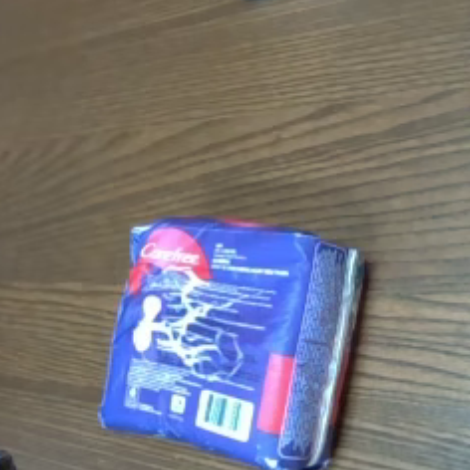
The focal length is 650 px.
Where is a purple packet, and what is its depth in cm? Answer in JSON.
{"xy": [241, 295], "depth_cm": 33.4}
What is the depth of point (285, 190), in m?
0.41
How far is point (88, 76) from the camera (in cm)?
53.6
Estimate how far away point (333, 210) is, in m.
0.39
